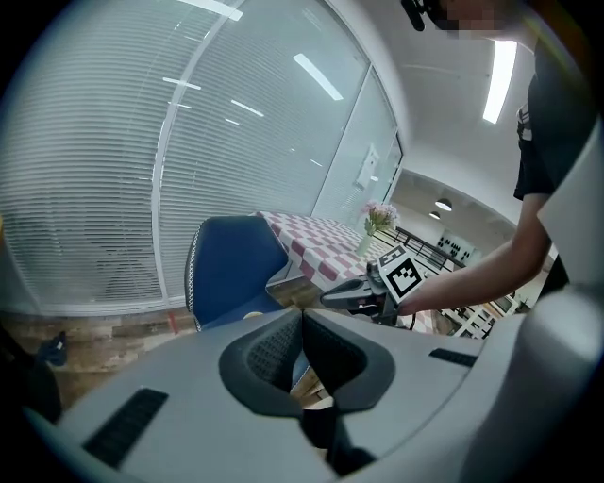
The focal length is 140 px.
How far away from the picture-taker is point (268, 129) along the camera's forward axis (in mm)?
684

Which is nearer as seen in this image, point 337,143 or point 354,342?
point 354,342

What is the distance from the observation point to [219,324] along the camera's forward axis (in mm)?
465

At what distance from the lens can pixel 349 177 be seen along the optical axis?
1425mm

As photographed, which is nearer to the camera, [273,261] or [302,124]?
[273,261]

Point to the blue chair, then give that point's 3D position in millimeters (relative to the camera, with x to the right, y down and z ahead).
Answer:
(231, 269), at (-257, 109, 466)

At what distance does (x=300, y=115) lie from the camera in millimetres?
748

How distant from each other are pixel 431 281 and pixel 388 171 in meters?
2.659

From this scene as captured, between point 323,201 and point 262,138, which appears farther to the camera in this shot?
point 323,201

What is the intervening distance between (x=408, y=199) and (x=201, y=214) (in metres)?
4.843

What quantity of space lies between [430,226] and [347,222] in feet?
11.048

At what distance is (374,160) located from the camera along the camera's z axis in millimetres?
1592

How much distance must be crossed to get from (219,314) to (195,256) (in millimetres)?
297

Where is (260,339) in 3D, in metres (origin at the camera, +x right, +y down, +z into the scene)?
(-0.023, 0.054, 0.065)

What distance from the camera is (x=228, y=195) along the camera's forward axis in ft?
2.404

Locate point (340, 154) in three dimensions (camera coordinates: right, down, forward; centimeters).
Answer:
(32.8, -77.0, 115.9)

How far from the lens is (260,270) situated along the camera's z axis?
1.983 ft

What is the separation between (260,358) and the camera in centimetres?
6.2
